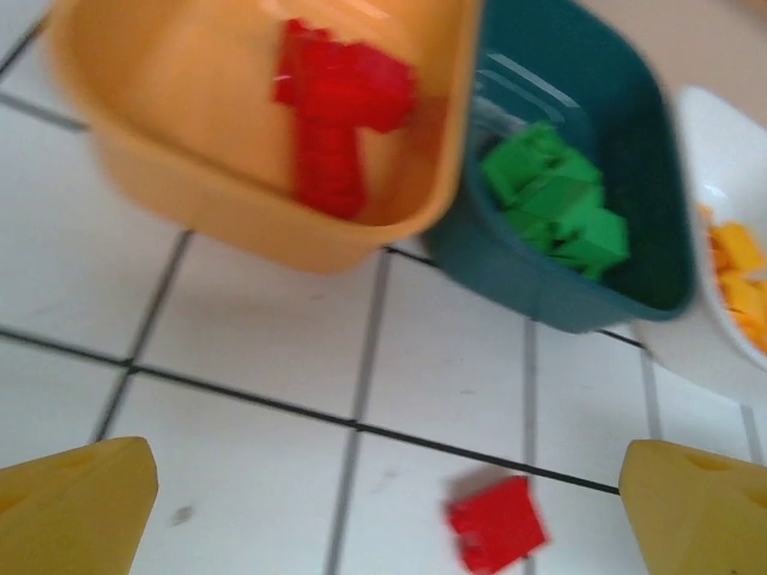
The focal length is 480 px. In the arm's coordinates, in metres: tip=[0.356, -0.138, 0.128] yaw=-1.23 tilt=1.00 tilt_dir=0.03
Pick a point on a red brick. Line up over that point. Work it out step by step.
Red brick: at (497, 522)
Going straight down, the gripper lands at: (255, 496)
Offset right in the image ≈ 0.107 m
Offset up in the image ≈ -0.008 m
Image right, in the arm's axes = (cos(yaw), sin(yaw)) = (cos(-1.23), sin(-1.23)) = (0.334, -0.942)
Image up, in the arm's axes = (-sin(yaw), cos(yaw)) = (0.942, 0.334)
Move = offset right × image right + offset up × image up = 0.107 × (0.334, -0.942) + (-0.008) × (0.942, 0.334) = (0.028, -0.103) m
Target = tip + move = (0.356, -0.138) + (0.028, -0.103) = (0.384, -0.241) m
Length of the move = √(0.028² + (-0.103)²) = 0.107 m
Lined up already (within 0.02 m)? 0.107 ≥ 0.02, so no
